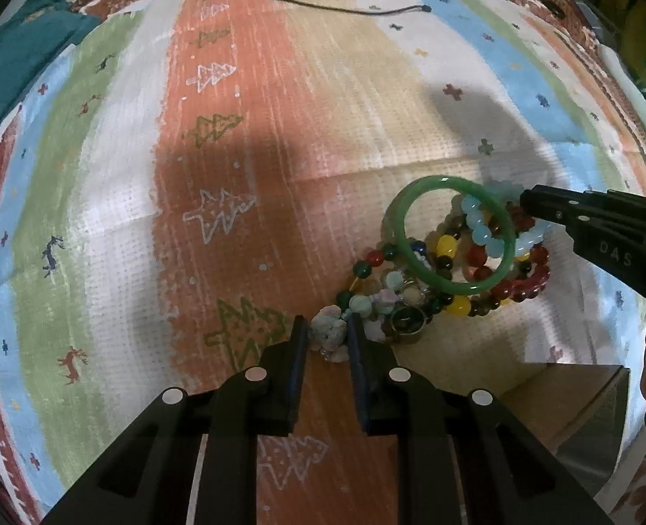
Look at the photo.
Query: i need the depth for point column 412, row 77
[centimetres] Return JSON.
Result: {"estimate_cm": 17.9}
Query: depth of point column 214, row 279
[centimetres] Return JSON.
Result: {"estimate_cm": 13.3}
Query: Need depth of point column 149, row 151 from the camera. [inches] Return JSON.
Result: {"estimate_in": 5.8}
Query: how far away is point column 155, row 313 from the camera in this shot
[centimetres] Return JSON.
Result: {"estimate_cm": 12.6}
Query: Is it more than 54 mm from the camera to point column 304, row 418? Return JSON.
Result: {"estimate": true}
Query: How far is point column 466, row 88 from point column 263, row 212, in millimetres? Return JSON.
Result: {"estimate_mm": 208}
